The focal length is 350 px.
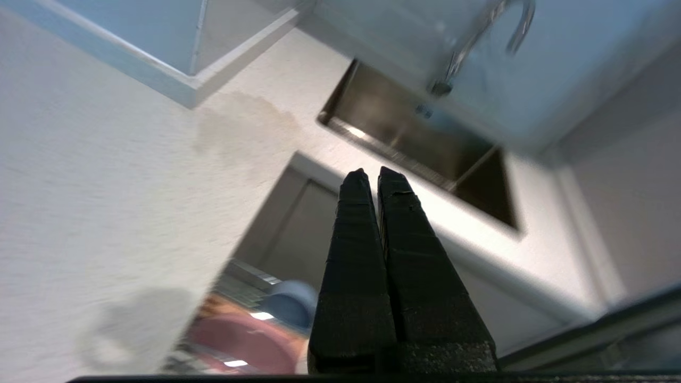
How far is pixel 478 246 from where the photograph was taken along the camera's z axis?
606 millimetres

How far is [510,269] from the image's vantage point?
623 millimetres

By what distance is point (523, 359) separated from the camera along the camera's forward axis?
0.823 metres
